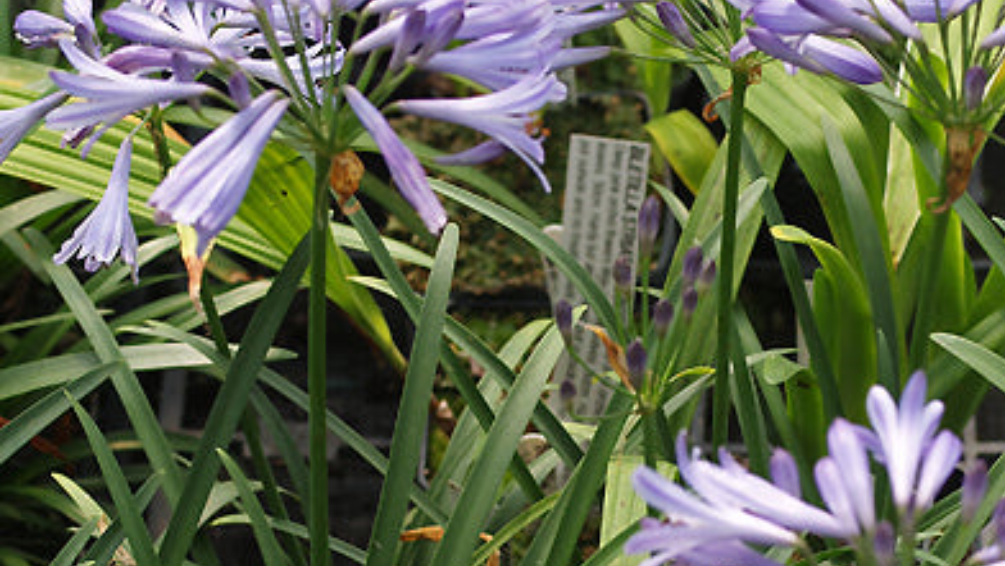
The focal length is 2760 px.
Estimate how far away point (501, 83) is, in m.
0.754
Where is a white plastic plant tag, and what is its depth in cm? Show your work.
Location: (598, 247)
Edges: (580, 416), (608, 139)
Apparent span = √((608 − 580)² + (416 − 139)²) = 278 px
True span ≈ 11.3 cm
Depth = focal length × true span / apparent span = 2760 × 11.3 / 278 = 112.2 cm
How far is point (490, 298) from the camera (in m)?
1.373
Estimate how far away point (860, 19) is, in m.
0.758
